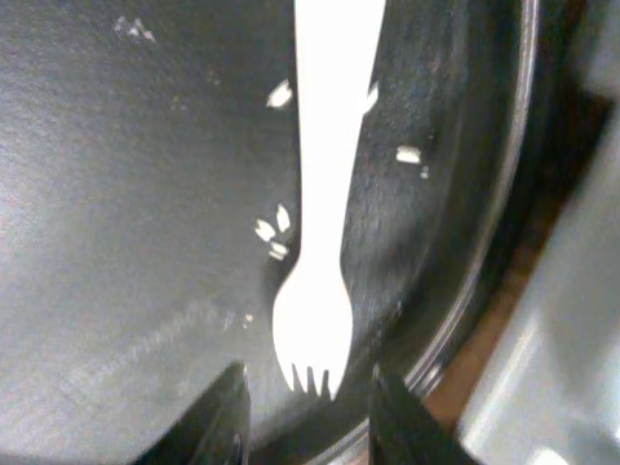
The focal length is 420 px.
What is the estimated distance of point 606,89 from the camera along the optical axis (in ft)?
0.356

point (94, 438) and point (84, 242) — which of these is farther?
point (94, 438)

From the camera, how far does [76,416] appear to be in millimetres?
157

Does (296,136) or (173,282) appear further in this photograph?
(173,282)

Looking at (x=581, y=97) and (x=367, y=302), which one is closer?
(x=581, y=97)

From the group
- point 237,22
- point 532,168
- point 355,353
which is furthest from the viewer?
point 355,353

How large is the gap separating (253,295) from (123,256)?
43 millimetres

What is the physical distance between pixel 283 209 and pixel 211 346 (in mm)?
58

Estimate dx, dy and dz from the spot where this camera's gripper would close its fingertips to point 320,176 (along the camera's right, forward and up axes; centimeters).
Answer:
(0.5, 2.6, 5.1)

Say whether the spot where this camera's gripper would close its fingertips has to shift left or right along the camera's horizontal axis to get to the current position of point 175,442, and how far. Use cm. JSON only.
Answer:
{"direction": "left", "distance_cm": 1.8}

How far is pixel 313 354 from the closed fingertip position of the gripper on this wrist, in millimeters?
57

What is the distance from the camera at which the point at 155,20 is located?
0.100 meters

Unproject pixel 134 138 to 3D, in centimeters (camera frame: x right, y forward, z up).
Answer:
(-4.9, 11.5, 2.6)

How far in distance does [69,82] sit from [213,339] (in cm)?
9.1

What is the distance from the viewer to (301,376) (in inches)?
6.11

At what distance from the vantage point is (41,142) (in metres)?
0.115

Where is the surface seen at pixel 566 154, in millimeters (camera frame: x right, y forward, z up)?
(74, 121, 22)

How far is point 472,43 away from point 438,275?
0.071 m

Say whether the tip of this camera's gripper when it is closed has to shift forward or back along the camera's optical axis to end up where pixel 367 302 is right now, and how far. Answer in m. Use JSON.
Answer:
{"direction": "forward", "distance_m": 0.048}

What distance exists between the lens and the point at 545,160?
0.404 feet

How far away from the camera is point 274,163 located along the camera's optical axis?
0.118m

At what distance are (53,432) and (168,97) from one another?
137 mm

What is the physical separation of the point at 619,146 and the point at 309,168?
8.5cm

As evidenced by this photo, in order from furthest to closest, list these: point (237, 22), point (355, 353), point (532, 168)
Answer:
point (355, 353) → point (532, 168) → point (237, 22)

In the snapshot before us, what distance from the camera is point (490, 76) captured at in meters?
0.114

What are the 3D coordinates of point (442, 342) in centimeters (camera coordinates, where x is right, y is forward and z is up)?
(4.7, 14.8, -3.9)

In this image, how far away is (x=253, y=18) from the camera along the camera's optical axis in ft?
0.330
